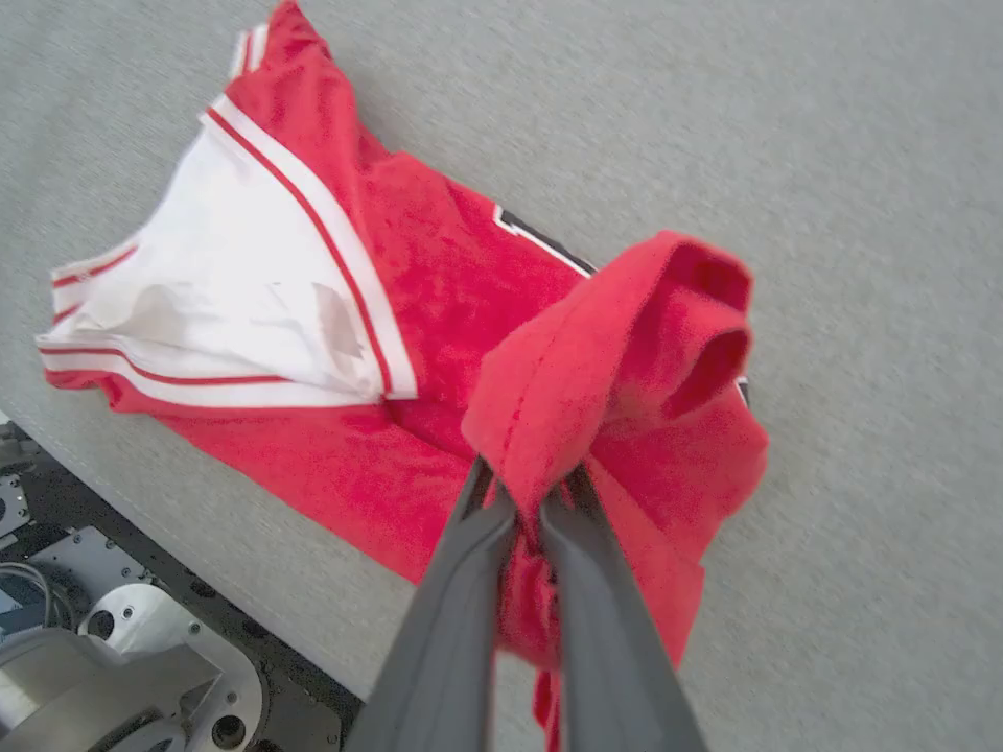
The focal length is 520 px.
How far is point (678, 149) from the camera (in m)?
0.234
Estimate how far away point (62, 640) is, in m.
0.334
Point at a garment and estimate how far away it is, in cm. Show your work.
Pixel: (292, 320)
Endpoints: (331, 529), (506, 210)
Span in pixels = √((506 - 331)² + (529 - 210)²) = 364 px
Actual span ≈ 15.2 cm
Distance from the camera = focal length × actual span / span in pixels = 520 × 15.2 / 364 = 21.7 cm
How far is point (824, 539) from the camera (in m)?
0.199
